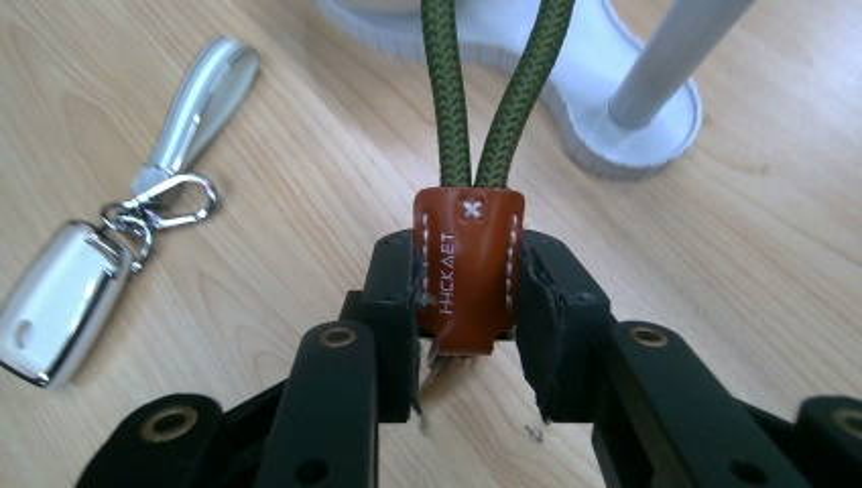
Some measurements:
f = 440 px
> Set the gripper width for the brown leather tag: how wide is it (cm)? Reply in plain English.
Looks like 1.9 cm.
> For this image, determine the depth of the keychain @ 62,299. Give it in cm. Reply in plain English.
Roughly 18.5 cm from the viewpoint.
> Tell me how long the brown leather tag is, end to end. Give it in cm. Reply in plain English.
It's about 3.5 cm long.
